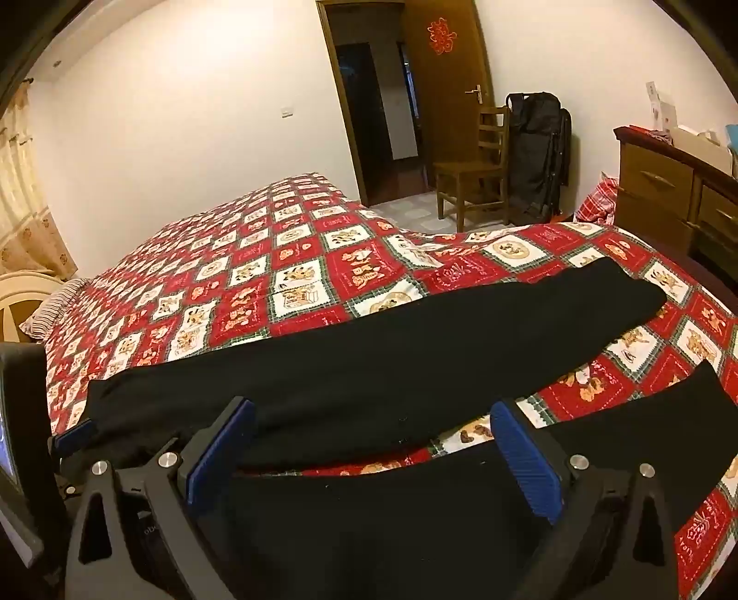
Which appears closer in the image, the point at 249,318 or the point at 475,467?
the point at 475,467

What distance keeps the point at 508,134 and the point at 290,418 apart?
1.942 m

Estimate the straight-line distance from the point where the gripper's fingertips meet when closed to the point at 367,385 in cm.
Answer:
10.7

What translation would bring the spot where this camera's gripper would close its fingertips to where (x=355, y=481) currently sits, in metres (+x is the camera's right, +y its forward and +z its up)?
(-0.012, 0.046, -0.078)

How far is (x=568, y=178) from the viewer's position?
1251mm

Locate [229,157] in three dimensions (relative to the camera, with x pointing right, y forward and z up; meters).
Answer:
(-1.101, 1.736, 1.242)

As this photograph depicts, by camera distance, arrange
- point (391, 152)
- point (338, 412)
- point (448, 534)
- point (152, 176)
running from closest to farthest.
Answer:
point (448, 534) → point (338, 412) → point (152, 176) → point (391, 152)

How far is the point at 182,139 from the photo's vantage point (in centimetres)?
147.8

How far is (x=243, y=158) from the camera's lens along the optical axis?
179.3 cm

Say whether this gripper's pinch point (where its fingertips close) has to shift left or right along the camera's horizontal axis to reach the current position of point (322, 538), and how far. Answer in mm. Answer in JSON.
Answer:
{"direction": "left", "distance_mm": 33}

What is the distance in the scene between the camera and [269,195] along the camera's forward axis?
3.040 ft

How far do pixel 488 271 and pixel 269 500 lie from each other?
326 millimetres

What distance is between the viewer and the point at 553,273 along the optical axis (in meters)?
0.307

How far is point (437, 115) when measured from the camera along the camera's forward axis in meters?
1.971

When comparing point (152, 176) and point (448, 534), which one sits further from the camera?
point (152, 176)

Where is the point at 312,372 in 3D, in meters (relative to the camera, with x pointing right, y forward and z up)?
(-0.056, 0.259, -0.051)

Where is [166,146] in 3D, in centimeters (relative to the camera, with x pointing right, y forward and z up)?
(-156.6, 143.5, 131.1)

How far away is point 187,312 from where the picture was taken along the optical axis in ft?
1.416

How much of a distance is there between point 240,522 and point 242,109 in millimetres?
2420

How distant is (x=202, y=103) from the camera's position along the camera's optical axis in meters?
1.393

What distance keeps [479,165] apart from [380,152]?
7.833 ft

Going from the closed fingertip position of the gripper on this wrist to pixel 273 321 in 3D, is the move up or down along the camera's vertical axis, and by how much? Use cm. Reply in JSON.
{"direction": "up", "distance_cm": 3.2}

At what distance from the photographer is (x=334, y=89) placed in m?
1.738

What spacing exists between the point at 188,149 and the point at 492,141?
227.4 cm

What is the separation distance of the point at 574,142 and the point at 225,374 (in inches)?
74.04

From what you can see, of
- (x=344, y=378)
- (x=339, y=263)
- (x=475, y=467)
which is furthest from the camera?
(x=339, y=263)

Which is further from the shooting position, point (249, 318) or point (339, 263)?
point (339, 263)
